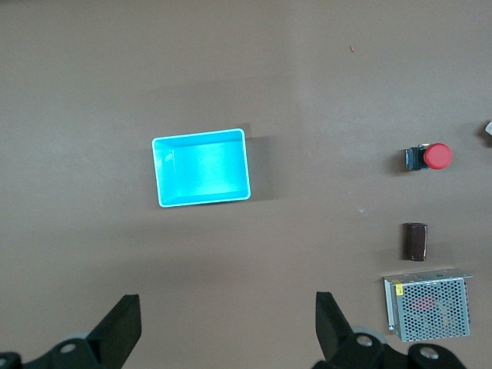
Would the red button at (438, 155) have to move leftward in the picture to reach its centre?
yes

If the wrist camera were remounted upside down, on which side of the gripper would the red button at (438, 155) show up in its photos, right or left?
left

